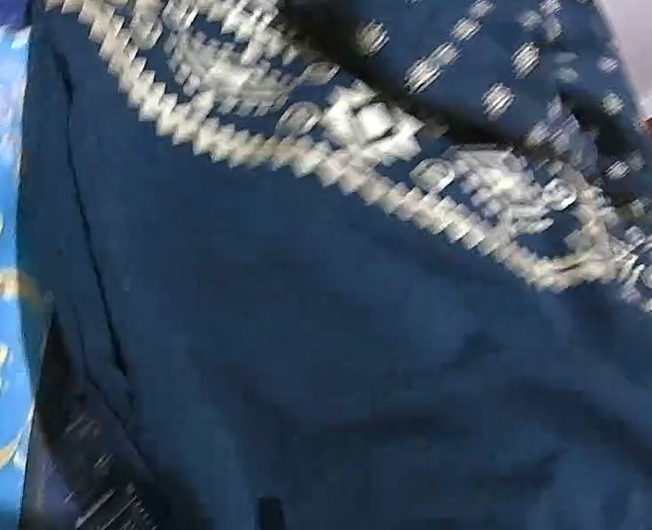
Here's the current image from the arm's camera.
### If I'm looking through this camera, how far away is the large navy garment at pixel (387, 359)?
14.8 cm

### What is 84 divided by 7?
12

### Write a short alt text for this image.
Navy cloth with pale decorative pattern

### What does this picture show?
A blurry close-up of dark navy fabric with a pale, ornate pattern across the top and a strip of bright blue at the left edge.

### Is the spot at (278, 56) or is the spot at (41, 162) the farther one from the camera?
the spot at (278, 56)

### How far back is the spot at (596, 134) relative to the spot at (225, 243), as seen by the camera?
13.9 cm

